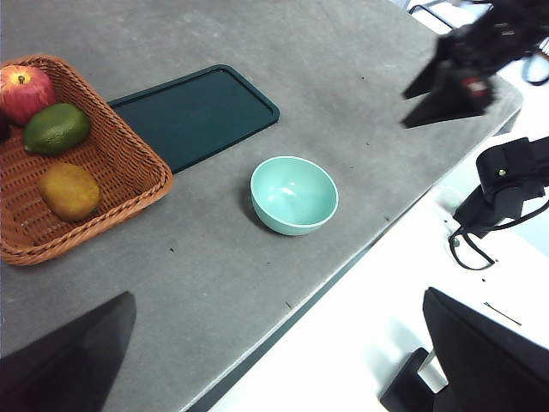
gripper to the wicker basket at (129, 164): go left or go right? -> left
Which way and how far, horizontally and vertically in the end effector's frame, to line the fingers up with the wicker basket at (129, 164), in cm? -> left 19 cm, then down 5 cm
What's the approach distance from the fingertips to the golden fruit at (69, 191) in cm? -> 31 cm
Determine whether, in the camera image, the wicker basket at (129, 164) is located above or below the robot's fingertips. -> above
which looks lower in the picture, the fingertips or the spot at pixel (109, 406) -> the spot at pixel (109, 406)
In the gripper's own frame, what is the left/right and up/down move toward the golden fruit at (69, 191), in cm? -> left 23 cm, then down 7 cm
